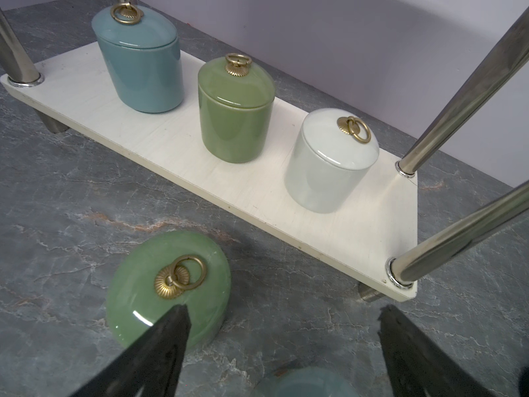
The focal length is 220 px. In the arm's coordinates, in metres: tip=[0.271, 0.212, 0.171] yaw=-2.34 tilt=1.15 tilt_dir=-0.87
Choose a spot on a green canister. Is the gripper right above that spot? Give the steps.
Green canister: pixel (236, 86)
Going straight down, the gripper lands at: (248, 355)
Error right in the image ≈ -0.043 m
Error up in the image ≈ 0.177 m
Image right, in the arm's axes = (cos(yaw), sin(yaw)) = (cos(-2.34), sin(-2.34)) = (-0.696, -0.718)
Image up, in the arm's axes = (-sin(yaw), cos(yaw)) = (0.718, -0.696)
Move = error right * image right + error up * image up = -0.043 * (-0.696, -0.718) + 0.177 * (0.718, -0.696) = (0.157, -0.092) m
New position = tip + move = (0.271, 0.212) + (0.157, -0.092) = (0.428, 0.120) m
Length of the move = sqrt(0.157^2 + (-0.092)^2) = 0.182 m
Lined up (within 0.02 m)? 0.182 >= 0.02, so no
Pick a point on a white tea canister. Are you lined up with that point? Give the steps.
White tea canister: pixel (336, 149)
Going straight down, the gripper lands at: (248, 355)
Error right in the image ≈ 0.048 m
Error up in the image ≈ 0.124 m
Image right, in the arm's axes = (cos(yaw), sin(yaw)) = (cos(-2.34), sin(-2.34)) = (-0.696, -0.718)
Image up, in the arm's axes = (-sin(yaw), cos(yaw)) = (0.718, -0.696)
Move = error right * image right + error up * image up = 0.048 * (-0.696, -0.718) + 0.124 * (0.718, -0.696) = (0.056, -0.121) m
New position = tip + move = (0.271, 0.212) + (0.056, -0.121) = (0.327, 0.091) m
Length of the move = sqrt(0.056^2 + (-0.121)^2) = 0.133 m
Lined up (within 0.02 m)? 0.133 >= 0.02, so no
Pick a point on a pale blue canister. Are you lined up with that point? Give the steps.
Pale blue canister: pixel (137, 36)
Going straight down, the gripper lands at: (248, 355)
Error right in the image ≈ -0.141 m
Error up in the image ≈ 0.218 m
Image right, in the arm's axes = (cos(yaw), sin(yaw)) = (cos(-2.34), sin(-2.34)) = (-0.696, -0.718)
Image up, in the arm's axes = (-sin(yaw), cos(yaw)) = (0.718, -0.696)
Move = error right * image right + error up * image up = -0.141 * (-0.696, -0.718) + 0.218 * (0.718, -0.696) = (0.255, -0.050) m
New position = tip + move = (0.271, 0.212) + (0.255, -0.050) = (0.526, 0.162) m
Length of the move = sqrt(0.255^2 + (-0.050)^2) = 0.260 m
Lined up (within 0.02 m)? 0.260 >= 0.02, so no
